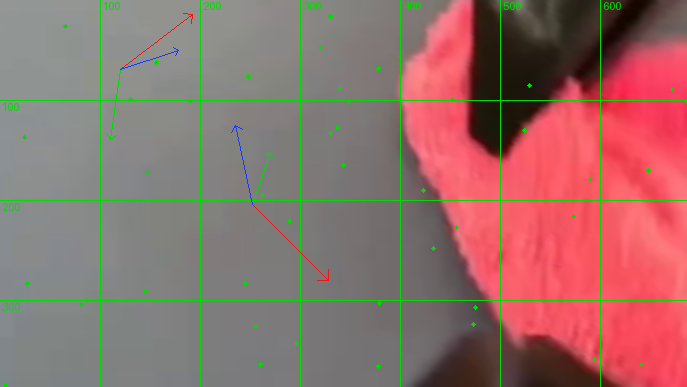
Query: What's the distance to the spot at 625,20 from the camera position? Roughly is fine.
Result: 170 millimetres
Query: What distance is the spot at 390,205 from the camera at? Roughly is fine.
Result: 213 millimetres
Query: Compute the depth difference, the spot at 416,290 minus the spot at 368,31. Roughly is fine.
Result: -47 millimetres
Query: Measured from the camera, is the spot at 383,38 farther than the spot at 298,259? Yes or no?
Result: yes
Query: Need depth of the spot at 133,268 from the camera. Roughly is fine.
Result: 196 millimetres
